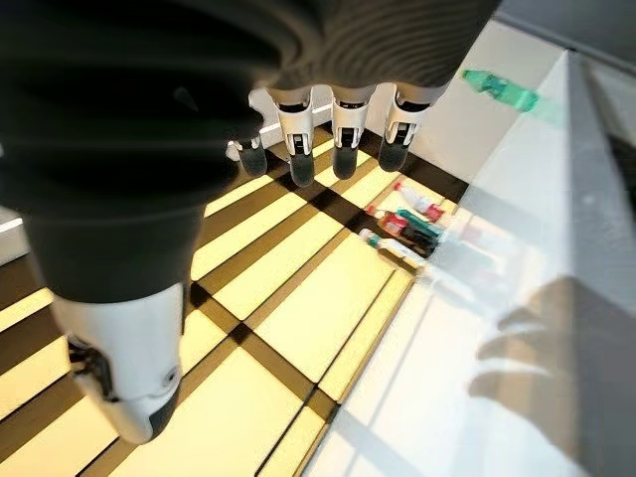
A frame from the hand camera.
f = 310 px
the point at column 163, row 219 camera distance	5.9 cm
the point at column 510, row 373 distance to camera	17.5 cm
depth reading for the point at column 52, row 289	6.3 cm
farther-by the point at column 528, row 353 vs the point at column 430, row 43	9.1 cm
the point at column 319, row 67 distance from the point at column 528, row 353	18.0 cm
